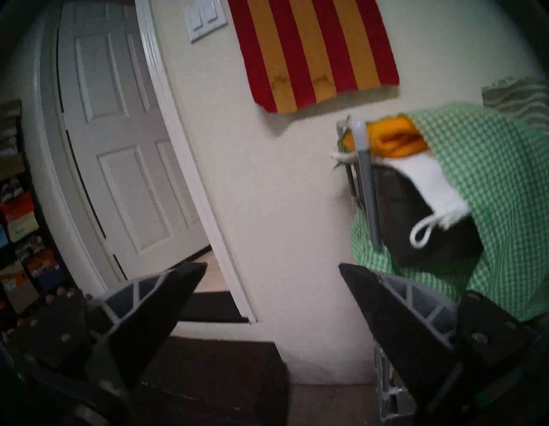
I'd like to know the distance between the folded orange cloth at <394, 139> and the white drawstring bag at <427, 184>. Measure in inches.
Roughly 2 inches
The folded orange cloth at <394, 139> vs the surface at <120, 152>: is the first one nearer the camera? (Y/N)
Y
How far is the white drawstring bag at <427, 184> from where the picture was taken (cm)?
Roughly 16 centimetres
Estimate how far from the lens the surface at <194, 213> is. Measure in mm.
Roughly 1410 millimetres
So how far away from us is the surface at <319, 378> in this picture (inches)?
Roughly 32 inches
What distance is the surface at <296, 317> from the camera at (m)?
Roughly 0.72 metres
